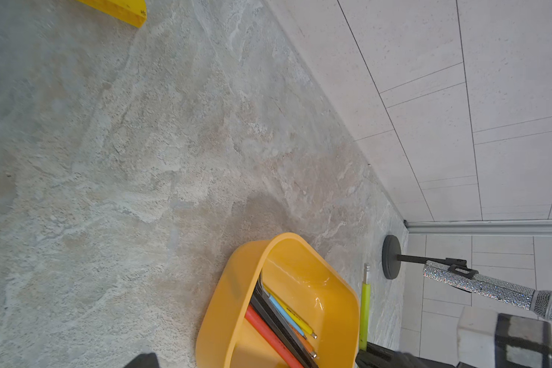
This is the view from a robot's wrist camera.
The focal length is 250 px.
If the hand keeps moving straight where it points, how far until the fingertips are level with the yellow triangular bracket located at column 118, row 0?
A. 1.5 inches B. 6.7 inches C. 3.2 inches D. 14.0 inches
B

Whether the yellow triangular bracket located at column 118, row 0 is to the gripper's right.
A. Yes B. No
B

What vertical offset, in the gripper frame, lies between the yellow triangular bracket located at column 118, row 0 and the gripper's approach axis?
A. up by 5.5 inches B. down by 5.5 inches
A

